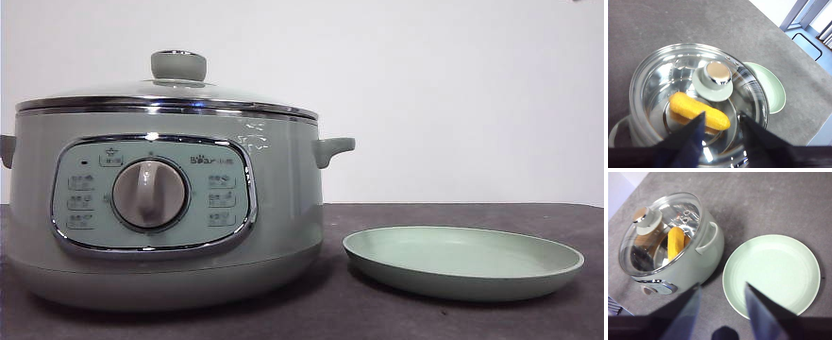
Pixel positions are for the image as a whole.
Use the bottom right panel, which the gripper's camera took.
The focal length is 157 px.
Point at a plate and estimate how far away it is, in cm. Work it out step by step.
Pixel: (772, 273)
Endpoints: (722, 280), (819, 271)
Size in pixels = √((819 − 722)² + (280 − 271)²) = 97 px
Real size ≈ 20.0 cm
Distance from the camera = focal length × real size / size in pixels = 157 × 20.0 / 97 = 32.4 cm
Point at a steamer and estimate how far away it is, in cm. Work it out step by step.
Pixel: (702, 259)
Endpoints: (628, 274), (712, 217)
Size in pixels = √((712 − 628)² + (274 − 217)²) = 102 px
Real size ≈ 22.5 cm
Distance from the camera = focal length × real size / size in pixels = 157 × 22.5 / 102 = 34.6 cm
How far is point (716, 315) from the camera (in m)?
0.363
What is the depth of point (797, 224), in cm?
39.2
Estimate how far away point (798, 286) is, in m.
0.317
